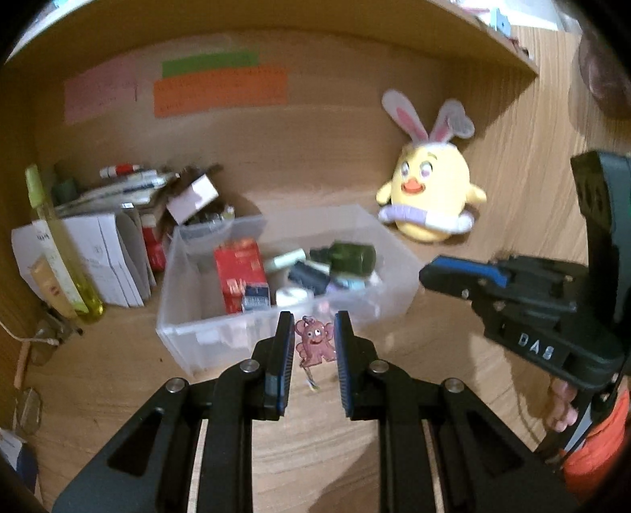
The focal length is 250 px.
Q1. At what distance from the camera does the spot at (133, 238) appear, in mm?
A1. 243mm

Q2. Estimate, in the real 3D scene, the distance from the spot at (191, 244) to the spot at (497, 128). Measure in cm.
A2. 51.2cm

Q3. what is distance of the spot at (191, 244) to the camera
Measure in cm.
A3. 29.4cm

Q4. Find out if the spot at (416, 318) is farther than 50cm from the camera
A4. no

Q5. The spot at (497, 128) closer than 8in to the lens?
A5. no

